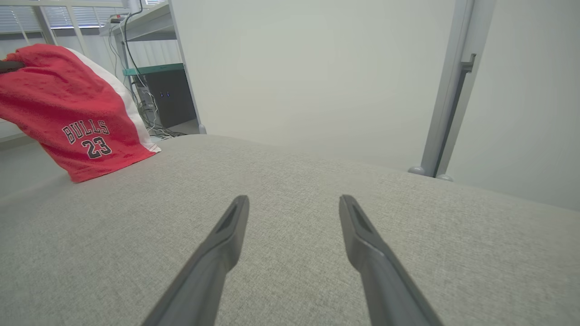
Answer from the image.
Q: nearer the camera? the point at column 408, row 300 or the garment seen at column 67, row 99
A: point at column 408, row 300
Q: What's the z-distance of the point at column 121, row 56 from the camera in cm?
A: 162.8
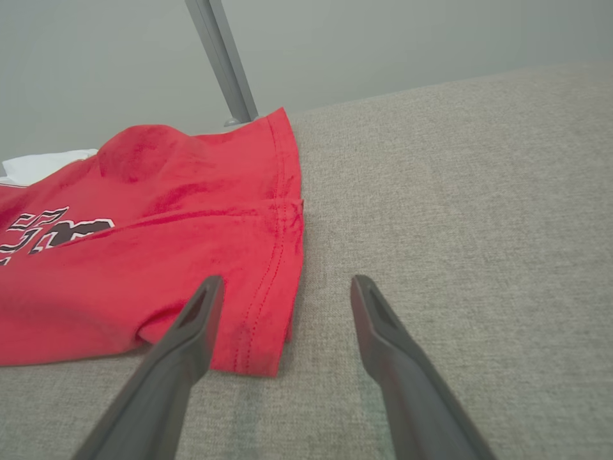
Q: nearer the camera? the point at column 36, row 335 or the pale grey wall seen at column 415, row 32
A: point at column 36, row 335
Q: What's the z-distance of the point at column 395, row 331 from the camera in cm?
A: 8.2
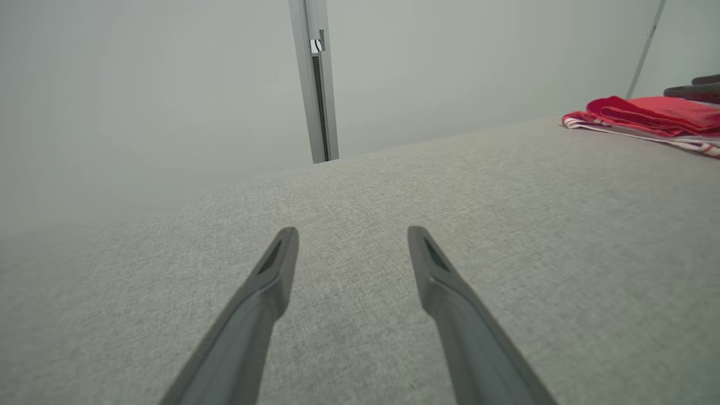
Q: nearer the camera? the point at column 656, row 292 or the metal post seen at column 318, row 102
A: point at column 656, row 292
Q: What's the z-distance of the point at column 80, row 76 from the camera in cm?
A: 41.6
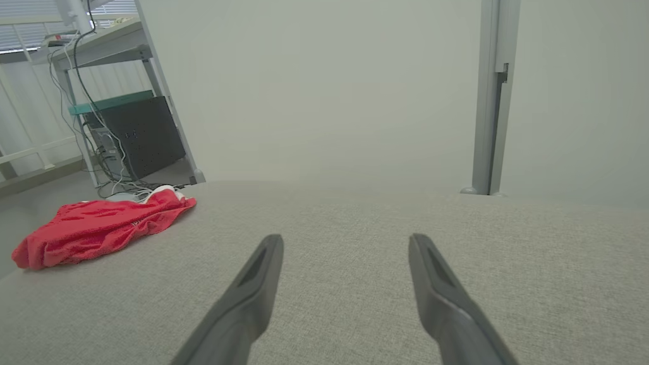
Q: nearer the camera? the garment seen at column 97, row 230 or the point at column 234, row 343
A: point at column 234, row 343
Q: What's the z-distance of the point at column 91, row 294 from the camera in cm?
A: 32.6
